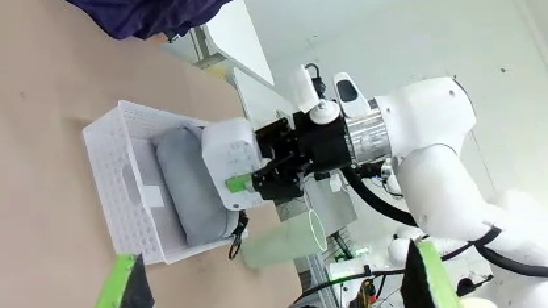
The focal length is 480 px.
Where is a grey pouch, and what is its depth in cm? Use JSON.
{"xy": [206, 221], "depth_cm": 69.3}
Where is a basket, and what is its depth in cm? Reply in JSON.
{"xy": [142, 219], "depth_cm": 55.6}
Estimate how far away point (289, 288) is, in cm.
108.1
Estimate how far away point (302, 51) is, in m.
3.735
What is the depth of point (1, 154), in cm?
46.2
